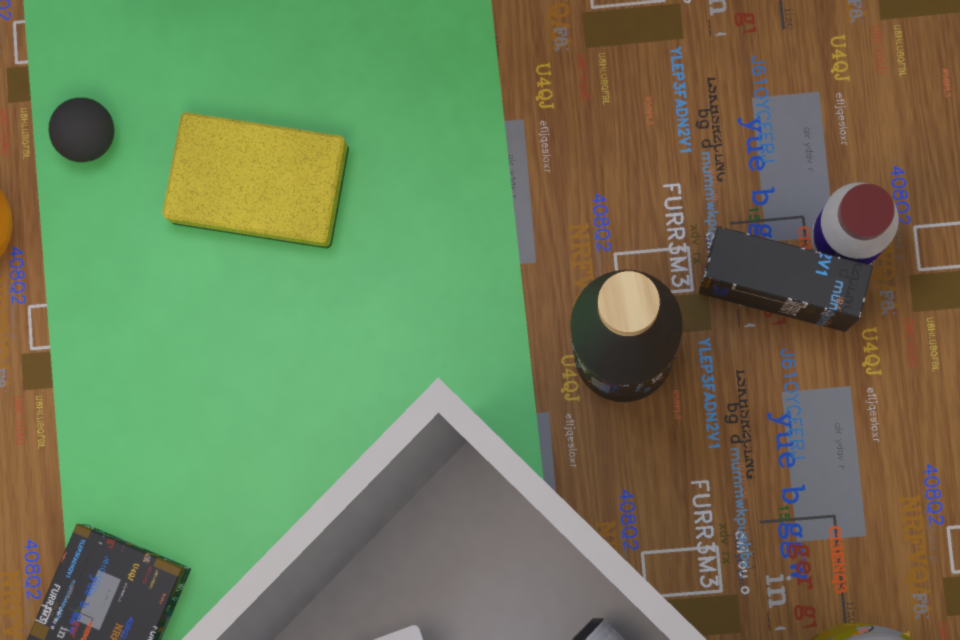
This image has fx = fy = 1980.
(1) What's the distance between the sponge @ <256, 180> and point <202, 601>?
A) 12 centimetres
B) 26 centimetres
Solution: B)
(2) What's the distance between the box @ <785, 279> and the bottle @ <856, 223>?
A) 5 centimetres
B) 2 centimetres
C) 4 centimetres
D) 8 centimetres
Solution: A)
(3) What's the distance between point <489, 621> and point <437, 28>?
A) 21 centimetres
B) 37 centimetres
Solution: B)
(4) What's the distance between point <676, 333> and point <298, 604>?
A) 168 centimetres
B) 92 centimetres
C) 51 centimetres
D) 28 centimetres
Solution: D)
(5) What's the distance between point <919, 527> and point <602, 327>?
A) 5 centimetres
B) 16 centimetres
C) 29 centimetres
D) 9 centimetres
Solution: C)
